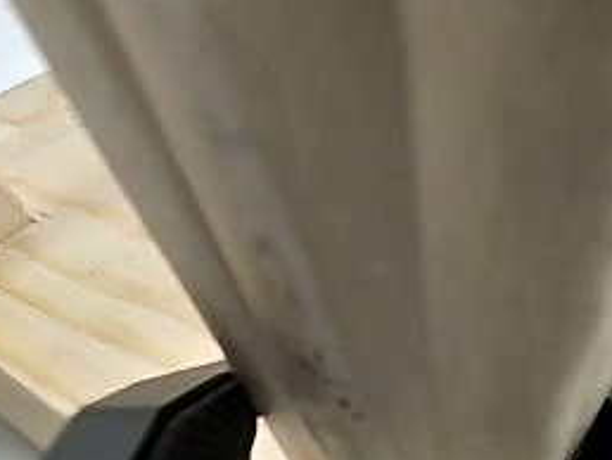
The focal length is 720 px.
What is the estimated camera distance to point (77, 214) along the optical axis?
0.197 metres

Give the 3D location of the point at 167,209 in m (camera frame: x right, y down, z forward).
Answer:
(-0.011, -0.001, 0.061)

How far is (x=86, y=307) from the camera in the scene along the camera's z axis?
16.7cm

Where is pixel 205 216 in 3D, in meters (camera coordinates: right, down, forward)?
(-0.008, -0.001, 0.059)

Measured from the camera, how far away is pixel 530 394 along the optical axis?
6.0cm

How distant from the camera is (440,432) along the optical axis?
66mm

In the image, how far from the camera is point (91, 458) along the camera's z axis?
67mm

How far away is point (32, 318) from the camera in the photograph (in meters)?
0.166

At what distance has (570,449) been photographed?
0.237ft

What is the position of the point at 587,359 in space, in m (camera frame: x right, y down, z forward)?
(0.024, 0.011, 0.058)

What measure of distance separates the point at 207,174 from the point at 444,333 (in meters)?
0.022

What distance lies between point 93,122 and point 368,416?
3.5 centimetres

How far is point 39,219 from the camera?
19.8 cm

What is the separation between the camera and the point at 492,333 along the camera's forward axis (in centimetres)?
5.5
